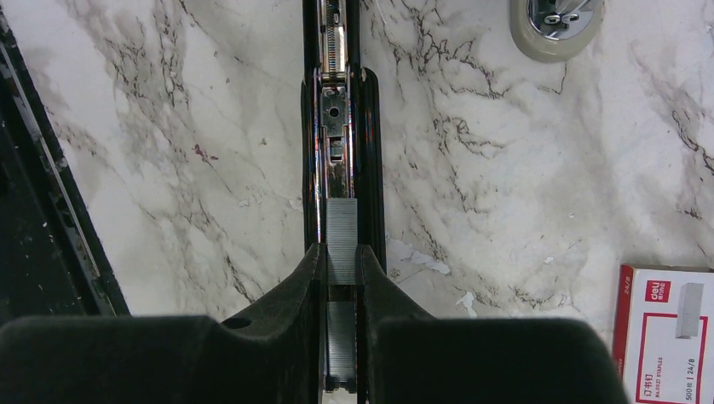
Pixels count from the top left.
> Which object has the greater depth, the surface at (290,331) or the surface at (296,124)? Answer in JSON.
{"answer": "surface at (296,124)"}
> Is the surface at (575,41) located more distant from the camera compared to the surface at (429,348)? Answer in JSON.
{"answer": true}
> At what distance from the camera does the surface at (257,318) appear? (Unit: mm) Answer in JSON.
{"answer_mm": 75}
> how far the surface at (296,124) from the surface at (642,126)
(Unit: mm) Answer in JSON.
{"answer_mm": 163}
> Give me the depth of the surface at (642,126). (Unit: mm) Answer in JSON.
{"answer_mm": 169}
